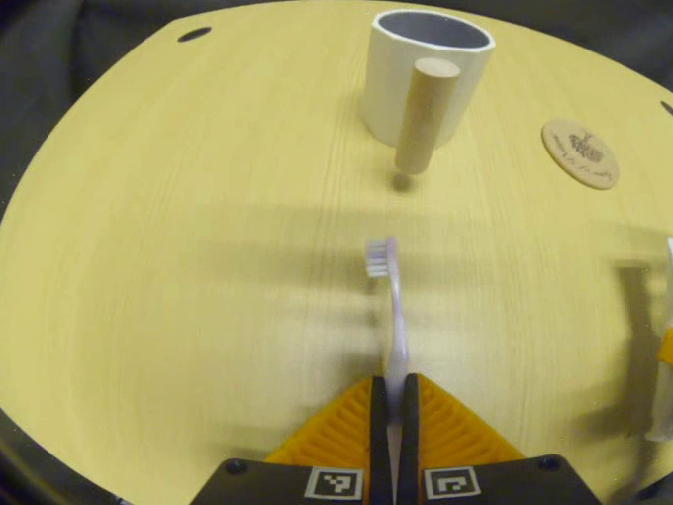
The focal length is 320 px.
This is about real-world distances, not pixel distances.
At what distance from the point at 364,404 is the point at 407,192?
6.03 inches

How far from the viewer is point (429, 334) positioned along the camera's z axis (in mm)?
167

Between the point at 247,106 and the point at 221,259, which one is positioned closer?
the point at 221,259

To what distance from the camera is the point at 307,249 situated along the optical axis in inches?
7.61

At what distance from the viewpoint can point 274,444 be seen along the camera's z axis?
0.145 m

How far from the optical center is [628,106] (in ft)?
0.901

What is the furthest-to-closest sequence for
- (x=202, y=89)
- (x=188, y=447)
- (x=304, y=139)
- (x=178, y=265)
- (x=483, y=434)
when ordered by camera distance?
(x=202, y=89) > (x=304, y=139) > (x=178, y=265) > (x=188, y=447) > (x=483, y=434)

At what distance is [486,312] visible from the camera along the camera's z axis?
17.0 centimetres

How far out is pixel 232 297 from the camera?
182mm

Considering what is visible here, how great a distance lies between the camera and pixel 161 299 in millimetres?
184

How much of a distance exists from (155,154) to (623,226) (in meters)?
0.421

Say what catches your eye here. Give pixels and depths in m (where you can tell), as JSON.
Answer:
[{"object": "wooden desktop", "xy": [167, 263], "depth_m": 0.194}, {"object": "wooden peg handle", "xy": [426, 127], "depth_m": 0.145}, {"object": "white cup", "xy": [413, 75]}, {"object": "pale toothbrush", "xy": [397, 345]}, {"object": "round cork coaster", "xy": [580, 154], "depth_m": 0.220}]

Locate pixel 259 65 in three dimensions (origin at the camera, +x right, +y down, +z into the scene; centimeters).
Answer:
(-9.7, -23.7, 29.4)

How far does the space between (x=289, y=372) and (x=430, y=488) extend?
0.116 m

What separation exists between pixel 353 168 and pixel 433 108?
0.093 m

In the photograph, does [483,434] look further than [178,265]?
No

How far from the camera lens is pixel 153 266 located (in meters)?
0.194

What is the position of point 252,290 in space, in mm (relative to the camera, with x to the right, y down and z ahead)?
(-50, 25, 183)
